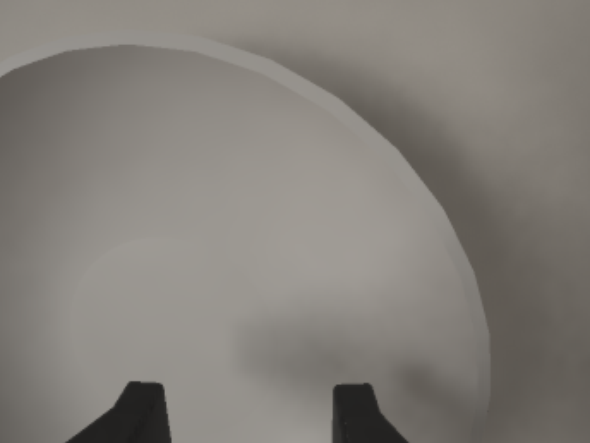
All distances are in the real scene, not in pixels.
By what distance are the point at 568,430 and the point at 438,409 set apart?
0.245 feet

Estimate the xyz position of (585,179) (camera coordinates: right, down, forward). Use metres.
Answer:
(0.087, -0.013, 0.127)

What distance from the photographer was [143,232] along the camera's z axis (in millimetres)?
131

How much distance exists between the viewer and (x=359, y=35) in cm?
12.3

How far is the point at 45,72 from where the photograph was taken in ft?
0.303

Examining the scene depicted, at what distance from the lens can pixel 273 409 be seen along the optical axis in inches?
5.47

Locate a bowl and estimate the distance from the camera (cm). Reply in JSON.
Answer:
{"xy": [172, 277], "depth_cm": 13.3}

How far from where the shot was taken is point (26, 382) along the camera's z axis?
13.7 cm

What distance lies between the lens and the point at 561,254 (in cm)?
13.1

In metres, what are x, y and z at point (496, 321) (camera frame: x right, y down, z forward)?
(0.061, 0.030, 0.136)

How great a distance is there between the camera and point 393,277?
4.46 inches

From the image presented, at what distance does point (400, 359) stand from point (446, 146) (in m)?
0.058

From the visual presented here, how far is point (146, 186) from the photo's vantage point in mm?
127
